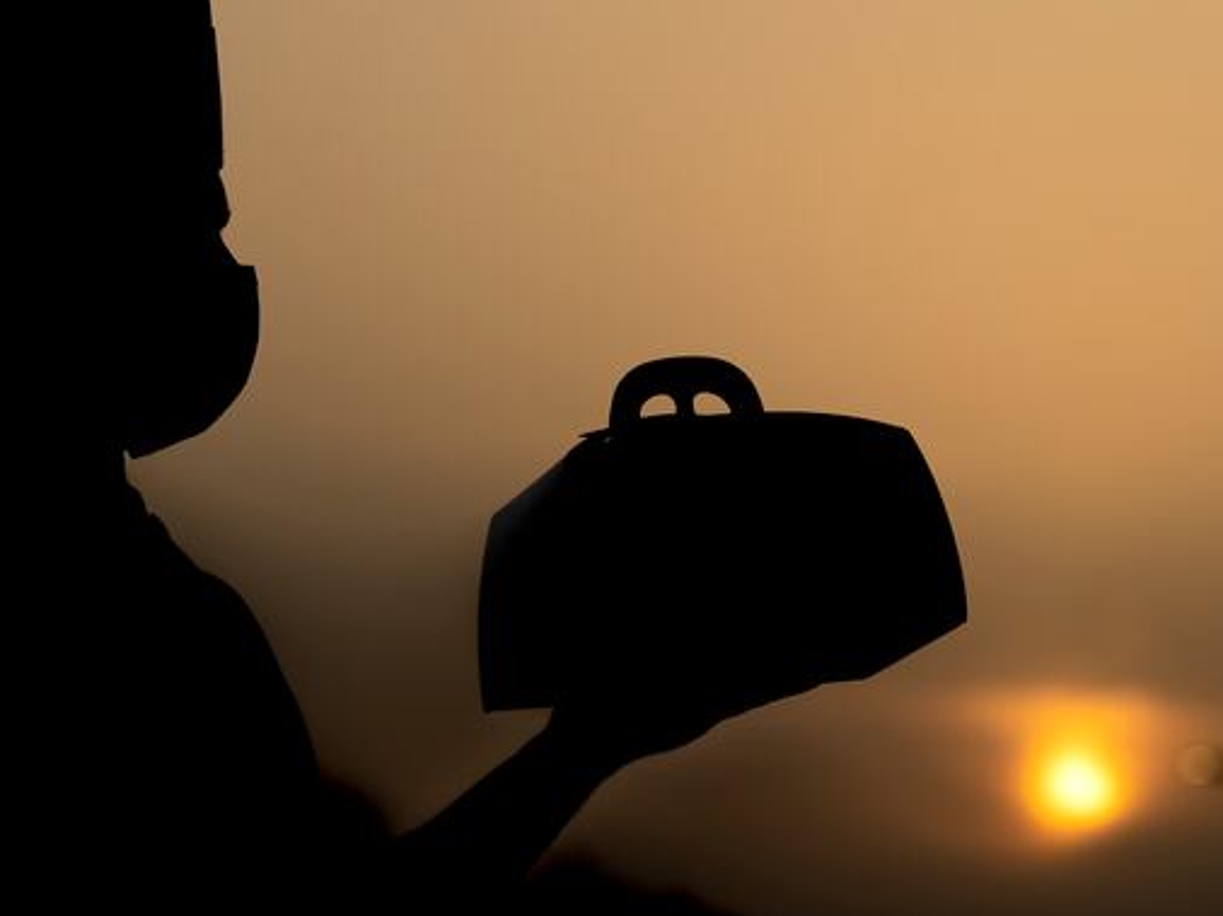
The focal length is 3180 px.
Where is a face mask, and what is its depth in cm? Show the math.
Pixel: (192, 358)
Edge pixels: (136, 455), (242, 264)
Size in pixels = √((242 - 136)² + (455 - 264)²) = 218 px
Actual size ≈ 12.1 cm
Distance = focal length · actual size / size in pixels = 3180 · 12.1 / 218 = 176.5 cm
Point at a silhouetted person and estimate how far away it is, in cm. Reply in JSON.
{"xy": [13, 511], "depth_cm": 169.2}
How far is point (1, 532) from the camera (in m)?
1.68
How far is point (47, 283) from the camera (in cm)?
173.9
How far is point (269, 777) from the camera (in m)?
1.71
